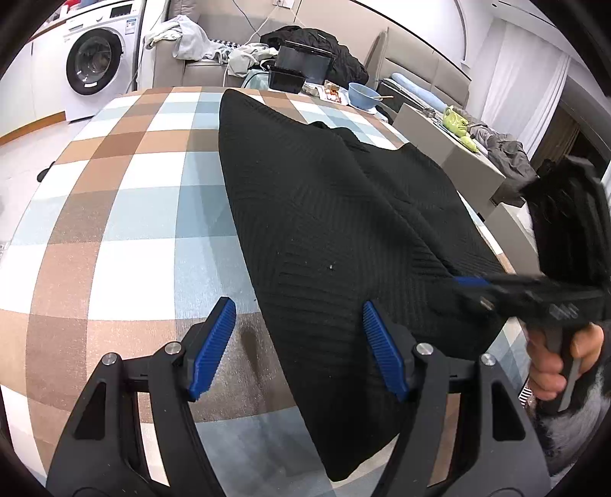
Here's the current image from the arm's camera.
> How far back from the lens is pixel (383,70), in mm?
~2098 mm
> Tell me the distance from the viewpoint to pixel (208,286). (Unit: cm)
~15.2 cm
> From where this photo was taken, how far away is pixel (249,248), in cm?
~14.8 cm
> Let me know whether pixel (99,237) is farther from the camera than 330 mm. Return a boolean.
false
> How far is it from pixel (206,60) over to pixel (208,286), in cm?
~152.9 cm
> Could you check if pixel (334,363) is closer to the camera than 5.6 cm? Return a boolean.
false
